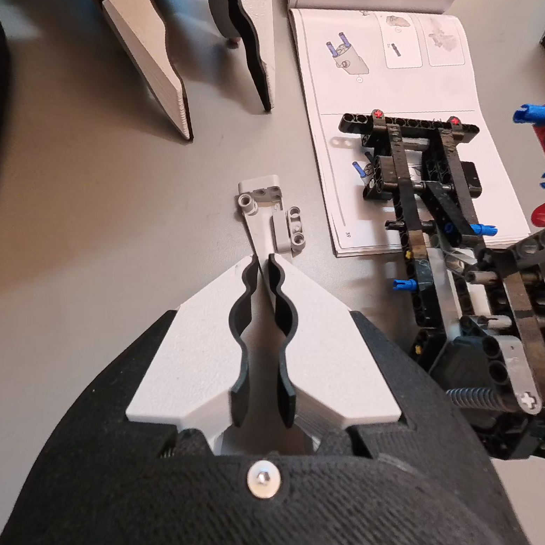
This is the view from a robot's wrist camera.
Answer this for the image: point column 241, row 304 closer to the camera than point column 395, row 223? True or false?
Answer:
true
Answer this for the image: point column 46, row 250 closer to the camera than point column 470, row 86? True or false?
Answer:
true
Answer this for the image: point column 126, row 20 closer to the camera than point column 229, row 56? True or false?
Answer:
true
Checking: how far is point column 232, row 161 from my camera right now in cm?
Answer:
Point column 232, row 161 sits about 17 centimetres away.
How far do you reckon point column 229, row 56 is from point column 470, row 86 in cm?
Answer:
The distance is about 18 centimetres.
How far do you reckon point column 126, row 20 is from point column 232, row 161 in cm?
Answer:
Roughly 8 centimetres in a straight line.
